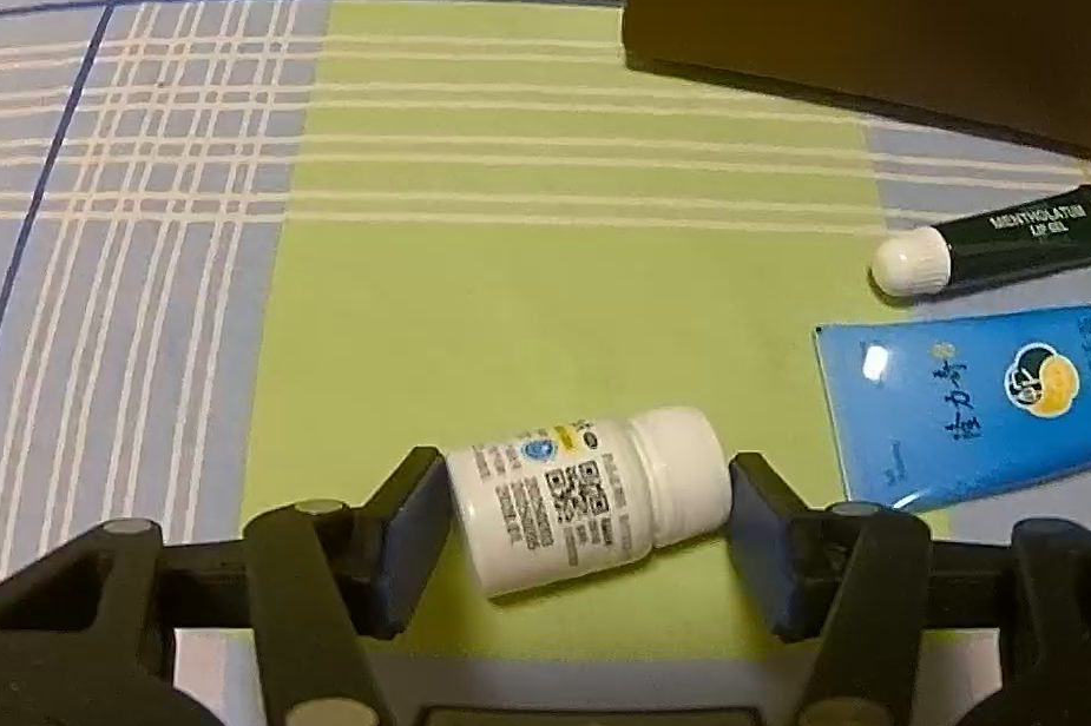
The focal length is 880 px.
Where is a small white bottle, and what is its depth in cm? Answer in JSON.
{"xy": [567, 500], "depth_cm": 13.9}
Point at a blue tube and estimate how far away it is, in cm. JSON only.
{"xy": [953, 409], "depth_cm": 17.5}
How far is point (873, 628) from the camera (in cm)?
7.3
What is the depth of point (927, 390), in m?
0.178
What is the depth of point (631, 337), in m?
0.188
